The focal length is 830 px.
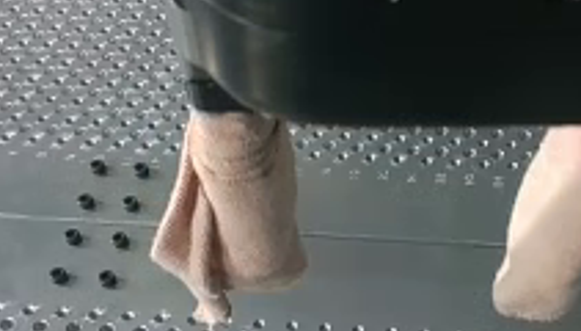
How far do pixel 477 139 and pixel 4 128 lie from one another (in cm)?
34.2

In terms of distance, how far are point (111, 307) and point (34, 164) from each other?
0.456 ft

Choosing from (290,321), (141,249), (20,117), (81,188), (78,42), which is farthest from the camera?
(78,42)

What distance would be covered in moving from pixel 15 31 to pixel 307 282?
342mm

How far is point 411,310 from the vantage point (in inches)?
19.80

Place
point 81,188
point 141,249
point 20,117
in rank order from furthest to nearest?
point 20,117, point 81,188, point 141,249

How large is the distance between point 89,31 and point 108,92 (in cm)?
7.5

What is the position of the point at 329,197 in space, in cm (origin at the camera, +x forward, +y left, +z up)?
(56.6, -2.6, -2.1)

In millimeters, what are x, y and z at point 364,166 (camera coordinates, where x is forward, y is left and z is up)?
(583, -52, -1)

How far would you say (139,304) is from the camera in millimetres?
519

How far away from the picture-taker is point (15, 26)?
70.5 centimetres

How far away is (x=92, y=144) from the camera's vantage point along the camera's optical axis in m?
0.612

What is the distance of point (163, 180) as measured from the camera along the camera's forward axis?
0.585 m

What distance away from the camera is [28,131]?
62.5 cm

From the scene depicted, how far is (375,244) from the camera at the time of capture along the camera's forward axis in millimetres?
538

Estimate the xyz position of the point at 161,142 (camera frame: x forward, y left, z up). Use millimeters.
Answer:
(611, 92, 16)

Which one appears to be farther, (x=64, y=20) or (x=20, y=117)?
(x=64, y=20)

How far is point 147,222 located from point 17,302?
0.093m

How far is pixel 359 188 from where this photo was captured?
569 mm

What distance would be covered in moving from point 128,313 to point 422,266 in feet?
0.604

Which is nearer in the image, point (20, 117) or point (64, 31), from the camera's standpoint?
point (20, 117)

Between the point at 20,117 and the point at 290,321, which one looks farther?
the point at 20,117

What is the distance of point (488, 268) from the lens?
0.518 m
